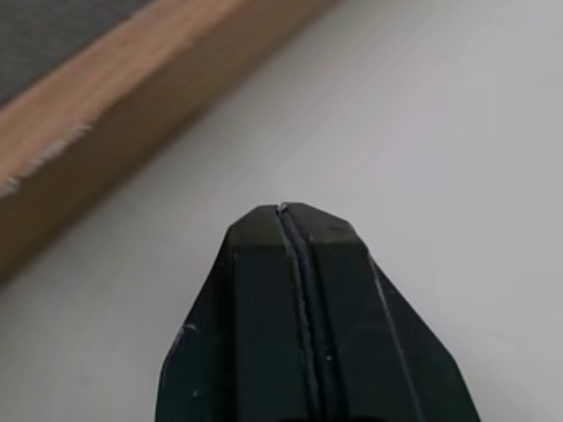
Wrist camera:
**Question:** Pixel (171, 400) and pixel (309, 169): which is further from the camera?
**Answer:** pixel (309, 169)

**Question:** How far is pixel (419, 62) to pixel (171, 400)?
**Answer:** 3.8 inches

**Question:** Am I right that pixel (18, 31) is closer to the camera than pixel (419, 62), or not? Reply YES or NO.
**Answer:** YES

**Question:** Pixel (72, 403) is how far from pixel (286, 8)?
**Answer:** 3.0 inches

